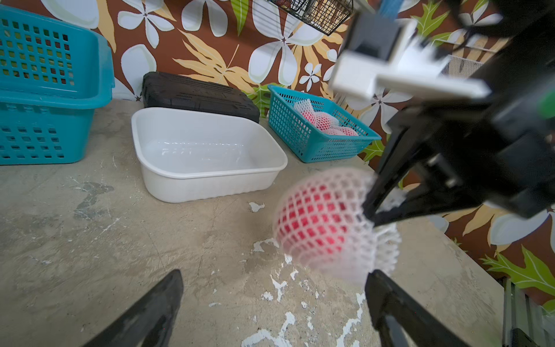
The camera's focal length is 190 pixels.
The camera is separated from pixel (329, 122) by 70.7 cm.
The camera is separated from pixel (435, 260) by 44.9 cm.
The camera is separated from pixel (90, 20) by 35.1 cm.
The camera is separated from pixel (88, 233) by 21.4 cm.
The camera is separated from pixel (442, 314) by 34.0 cm.
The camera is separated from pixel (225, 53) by 50.6 cm.
